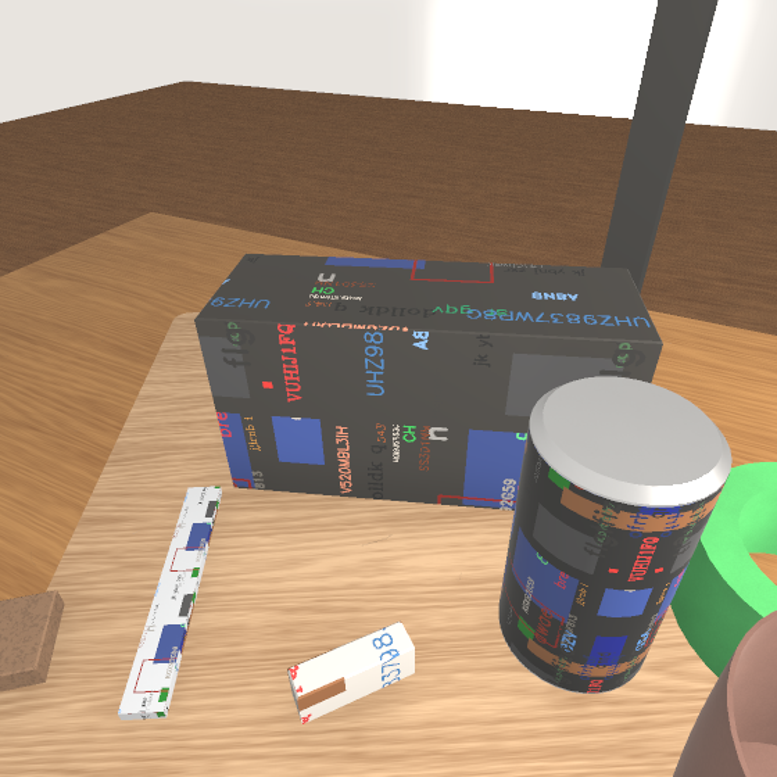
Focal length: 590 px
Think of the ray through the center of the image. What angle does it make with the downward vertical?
About 54 degrees

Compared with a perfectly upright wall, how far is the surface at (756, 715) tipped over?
About 5 degrees

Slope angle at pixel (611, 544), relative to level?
About 90 degrees

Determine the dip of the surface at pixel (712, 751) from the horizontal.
About 89 degrees

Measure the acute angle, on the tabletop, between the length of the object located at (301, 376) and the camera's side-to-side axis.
About 7 degrees

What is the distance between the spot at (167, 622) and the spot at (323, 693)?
About 3.4 inches

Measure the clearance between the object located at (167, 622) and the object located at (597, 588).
About 5.7 inches

